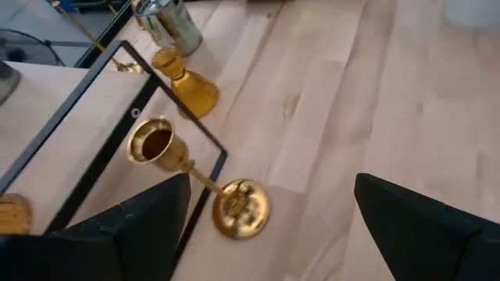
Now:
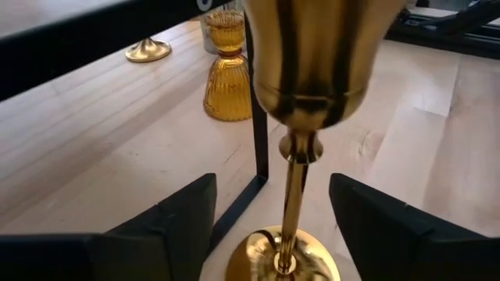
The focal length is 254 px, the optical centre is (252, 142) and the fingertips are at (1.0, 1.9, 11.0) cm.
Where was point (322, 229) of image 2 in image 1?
[261, 173]
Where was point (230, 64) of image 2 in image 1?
[182, 80]
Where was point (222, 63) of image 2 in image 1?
[176, 83]
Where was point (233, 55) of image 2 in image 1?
[180, 76]
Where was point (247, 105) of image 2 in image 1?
[205, 101]
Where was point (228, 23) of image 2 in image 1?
[167, 60]
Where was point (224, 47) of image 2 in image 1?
[172, 75]
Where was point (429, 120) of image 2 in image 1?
[332, 69]
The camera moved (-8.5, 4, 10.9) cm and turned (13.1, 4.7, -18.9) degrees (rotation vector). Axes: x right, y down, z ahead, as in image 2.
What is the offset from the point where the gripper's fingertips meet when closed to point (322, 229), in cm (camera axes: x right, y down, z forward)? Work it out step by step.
Same point in image 1: (261, 173)
Lens distortion: small
Without the rotation = (261, 173) rotated by (-13.1, -4.7, 18.9) degrees = (219, 232)
Parallax in x = 219 − 322 = -103 px
Pixels from centre = 219 − 252 = -33 px
Depth = (focal length × move right − pixels from centre × move ahead) / parallax = (254 × (-8.5) − (-33) × 10.9) / (-103) = (-2159 − (-359.7)) / (-103) = -1799.3 / (-103) = 17.5 cm
Right of the camera = (x − centre x) × depth / focal length = (322 − 252) × 17.5 / 254 = 4.8 cm
Down from the camera = (y − centre y) × depth / focal length = (229 − 142) × 17.5 / 254 = 6.0 cm
Offset = (right, down, depth) − fingertips = (4.8, 6.0, 17.5) − (1.0, 1.9, 11.0) = (3.8, 4.1, 6.5) cm
Is that point where the fingertips would close? no
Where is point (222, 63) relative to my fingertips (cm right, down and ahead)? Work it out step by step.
Same point in image 1: (176, 83)
Lens distortion: small
Without the rotation = (176, 83) rotated by (-13.1, -4.7, 18.9) degrees = (170, 116)
Parallax in y = 116 − 63 = 53 px
Pixels from centre = 116 − 142 = -26 px
Depth = (focal length × move down − pixels from centre × move ahead) / parallax = (254 × 4 − (-26) × 10.9) / 53 = (1016 − (-283.4)) / 53 = 1299.4 / 53 = 24.5 cm
Right of the camera = (x − centre x) × depth / focal length = (222 − 252) × 24.5 / 254 = -2.9 cm
Down from the camera = (y − centre y) × depth / focal length = (63 − 142) × 24.5 / 254 = -7.6 cm
Offset = (right, down, depth) − fingertips = (-2.9, -7.6, 24.5) − (1.0, 1.9, 11.0) = (-3.9, -9.5, 13.5) cm
Is that point where the fingertips would close? no
